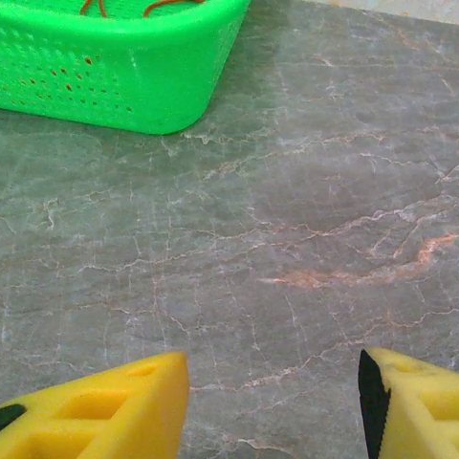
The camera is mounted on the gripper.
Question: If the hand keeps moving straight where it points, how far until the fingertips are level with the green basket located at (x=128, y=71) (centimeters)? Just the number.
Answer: 13.8

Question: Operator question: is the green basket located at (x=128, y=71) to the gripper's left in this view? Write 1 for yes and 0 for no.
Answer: 1

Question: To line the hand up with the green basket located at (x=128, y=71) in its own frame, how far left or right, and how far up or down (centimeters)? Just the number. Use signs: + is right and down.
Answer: [-7.4, -6.2]

